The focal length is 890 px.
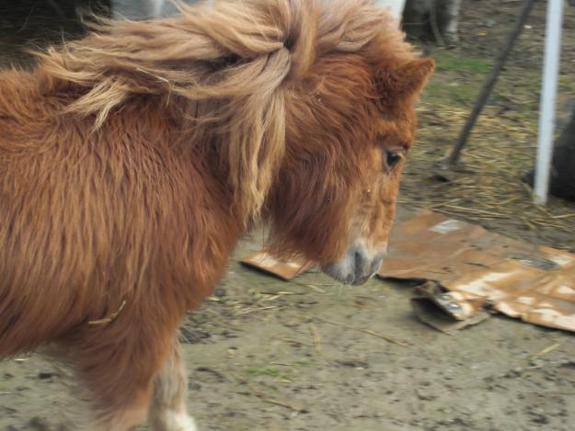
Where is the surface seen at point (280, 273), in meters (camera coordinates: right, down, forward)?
(-0.04, 0.29, 4.43)

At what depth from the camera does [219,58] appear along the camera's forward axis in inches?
105

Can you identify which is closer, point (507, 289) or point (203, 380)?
point (203, 380)

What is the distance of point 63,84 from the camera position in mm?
2619

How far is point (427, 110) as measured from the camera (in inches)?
257

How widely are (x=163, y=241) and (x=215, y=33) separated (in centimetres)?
64

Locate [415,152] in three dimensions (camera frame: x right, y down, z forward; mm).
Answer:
(849, -422, 5918)

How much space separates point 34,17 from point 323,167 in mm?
5438

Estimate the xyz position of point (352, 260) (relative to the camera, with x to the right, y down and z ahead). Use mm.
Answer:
(223, 154, 3037)

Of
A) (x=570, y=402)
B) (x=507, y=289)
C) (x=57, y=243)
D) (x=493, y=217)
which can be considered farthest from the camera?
(x=493, y=217)

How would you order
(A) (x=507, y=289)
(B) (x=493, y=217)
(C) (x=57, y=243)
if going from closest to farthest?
(C) (x=57, y=243), (A) (x=507, y=289), (B) (x=493, y=217)

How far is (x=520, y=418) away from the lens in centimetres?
346

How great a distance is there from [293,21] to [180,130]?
19.3 inches

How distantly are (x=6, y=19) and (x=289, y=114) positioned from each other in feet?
17.9

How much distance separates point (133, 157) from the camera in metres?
2.57

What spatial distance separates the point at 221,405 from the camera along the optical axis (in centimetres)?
346

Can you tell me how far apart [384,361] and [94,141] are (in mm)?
1758

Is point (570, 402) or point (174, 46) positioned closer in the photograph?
point (174, 46)

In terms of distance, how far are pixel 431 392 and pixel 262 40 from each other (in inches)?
65.7

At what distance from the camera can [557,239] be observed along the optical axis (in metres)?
4.89

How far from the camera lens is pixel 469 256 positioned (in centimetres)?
456

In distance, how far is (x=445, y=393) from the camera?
141 inches

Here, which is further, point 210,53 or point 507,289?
point 507,289
